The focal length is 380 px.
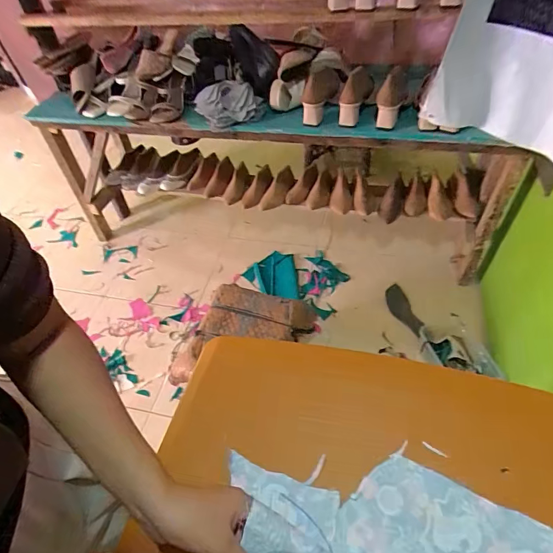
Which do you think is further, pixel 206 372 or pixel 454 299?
pixel 454 299

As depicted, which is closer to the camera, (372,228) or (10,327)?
(10,327)

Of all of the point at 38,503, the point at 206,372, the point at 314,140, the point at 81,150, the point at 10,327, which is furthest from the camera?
the point at 81,150

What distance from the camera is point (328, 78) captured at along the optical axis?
107.2 centimetres

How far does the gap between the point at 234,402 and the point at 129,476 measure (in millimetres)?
169

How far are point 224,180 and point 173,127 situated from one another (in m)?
0.407

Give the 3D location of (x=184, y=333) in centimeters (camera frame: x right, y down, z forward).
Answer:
(-32.6, 20.1, 135.9)

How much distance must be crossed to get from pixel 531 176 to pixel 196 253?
3.960ft

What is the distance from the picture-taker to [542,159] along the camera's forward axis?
954 mm

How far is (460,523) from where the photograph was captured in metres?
0.384

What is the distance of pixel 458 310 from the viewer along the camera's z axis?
4.271 feet

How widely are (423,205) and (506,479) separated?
108.8cm

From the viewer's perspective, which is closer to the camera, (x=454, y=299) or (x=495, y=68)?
(x=495, y=68)

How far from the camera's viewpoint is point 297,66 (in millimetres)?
1056

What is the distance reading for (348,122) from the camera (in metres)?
1.081

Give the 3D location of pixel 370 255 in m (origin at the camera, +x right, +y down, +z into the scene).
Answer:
(0.369, -0.082, 1.502)

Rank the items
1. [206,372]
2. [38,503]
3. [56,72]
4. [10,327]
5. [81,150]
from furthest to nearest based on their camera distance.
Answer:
[81,150]
[56,72]
[206,372]
[38,503]
[10,327]

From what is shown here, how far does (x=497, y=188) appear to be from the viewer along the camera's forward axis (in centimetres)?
107.8

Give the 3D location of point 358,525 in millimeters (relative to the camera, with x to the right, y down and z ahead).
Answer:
(84, 254, 391)

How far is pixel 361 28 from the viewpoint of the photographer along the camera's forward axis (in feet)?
3.442

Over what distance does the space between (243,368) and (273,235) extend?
1117 mm

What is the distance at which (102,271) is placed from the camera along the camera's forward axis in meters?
1.582

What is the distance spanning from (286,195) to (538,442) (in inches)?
46.36
